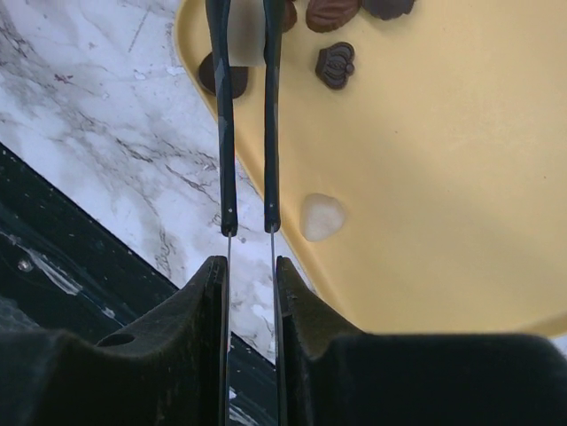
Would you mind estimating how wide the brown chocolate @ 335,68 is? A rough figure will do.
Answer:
Approximately 21 mm.
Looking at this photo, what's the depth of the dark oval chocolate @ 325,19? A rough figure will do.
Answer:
Approximately 214 mm.
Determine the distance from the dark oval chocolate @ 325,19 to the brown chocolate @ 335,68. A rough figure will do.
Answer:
Approximately 27 mm.
